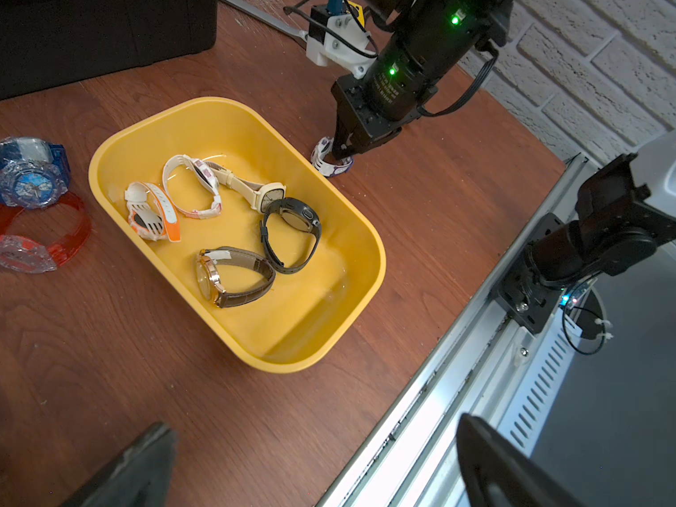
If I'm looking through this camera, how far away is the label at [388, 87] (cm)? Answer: approx. 28.9 cm
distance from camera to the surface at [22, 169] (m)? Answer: approx. 0.218 m
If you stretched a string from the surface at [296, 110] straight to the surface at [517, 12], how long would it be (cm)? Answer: approx. 45.2 cm
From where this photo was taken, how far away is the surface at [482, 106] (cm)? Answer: approx. 56.0 cm
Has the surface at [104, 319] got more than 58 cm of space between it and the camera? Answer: no
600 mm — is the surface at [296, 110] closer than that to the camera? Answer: yes
